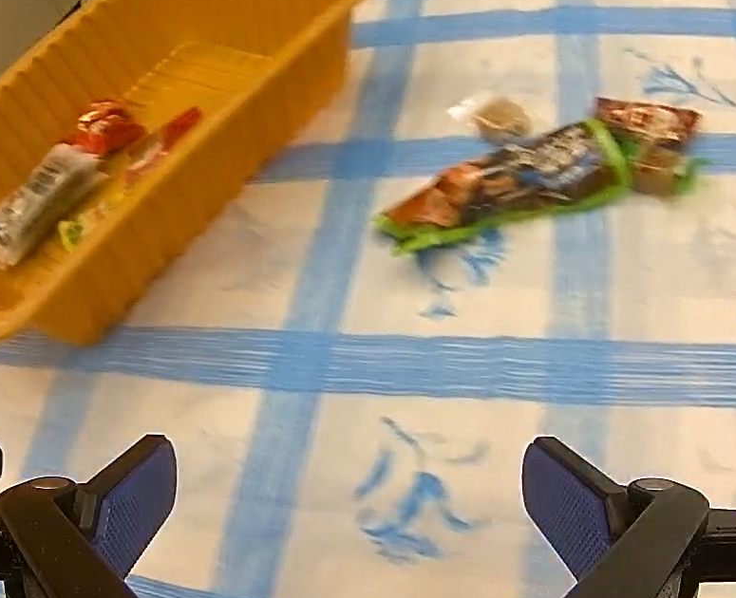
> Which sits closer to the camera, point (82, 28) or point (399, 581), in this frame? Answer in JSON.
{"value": "point (399, 581)"}
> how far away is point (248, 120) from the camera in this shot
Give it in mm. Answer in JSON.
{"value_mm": 331}
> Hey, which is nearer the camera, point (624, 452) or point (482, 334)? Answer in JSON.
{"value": "point (624, 452)"}
